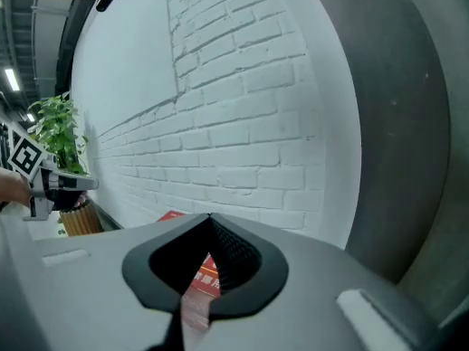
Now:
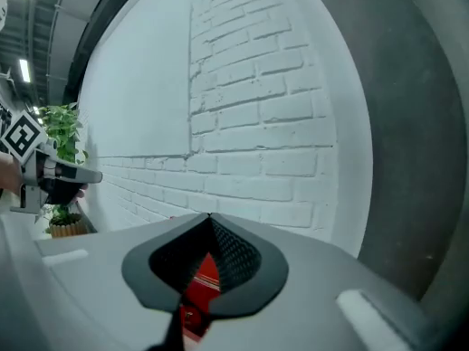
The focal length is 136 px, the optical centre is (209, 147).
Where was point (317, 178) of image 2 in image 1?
[295, 85]
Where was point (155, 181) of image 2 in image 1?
[150, 135]
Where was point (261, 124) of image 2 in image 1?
[236, 50]
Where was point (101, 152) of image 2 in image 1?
[100, 131]
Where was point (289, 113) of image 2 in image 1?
[259, 35]
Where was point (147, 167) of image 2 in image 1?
[142, 125]
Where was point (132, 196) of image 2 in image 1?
[132, 160]
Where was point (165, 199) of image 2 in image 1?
[161, 149]
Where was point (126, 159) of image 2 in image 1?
[122, 126]
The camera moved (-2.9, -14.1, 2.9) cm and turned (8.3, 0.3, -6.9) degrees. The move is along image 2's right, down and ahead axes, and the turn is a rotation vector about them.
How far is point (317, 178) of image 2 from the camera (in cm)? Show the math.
Match in image 1: (295, 85)
Lens distortion: too large to triangulate
Depth by eye ~ 24.5 cm
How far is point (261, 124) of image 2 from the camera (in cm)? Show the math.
Match in image 1: (236, 50)
Lens distortion: too large to triangulate
Depth by eye ~ 31.6 cm
